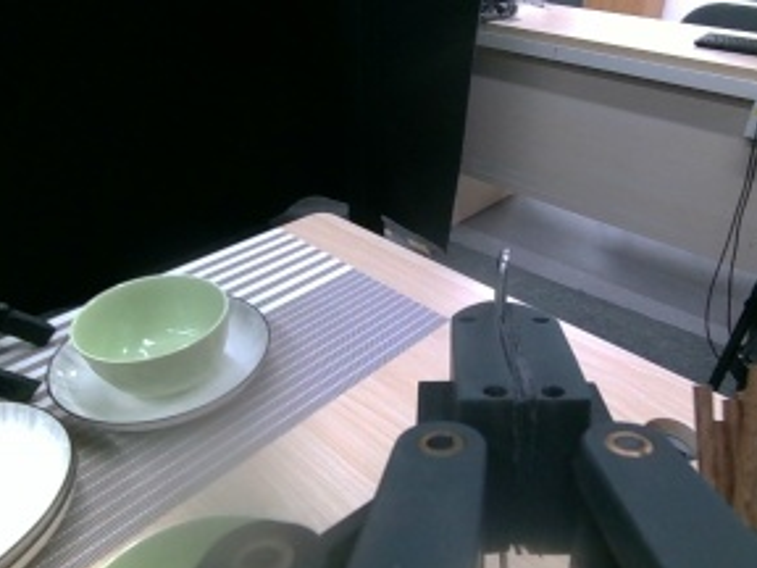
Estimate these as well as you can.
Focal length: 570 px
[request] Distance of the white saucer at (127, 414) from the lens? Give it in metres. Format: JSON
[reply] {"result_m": 0.467}
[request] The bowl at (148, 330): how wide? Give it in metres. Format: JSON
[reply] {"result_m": 0.120}
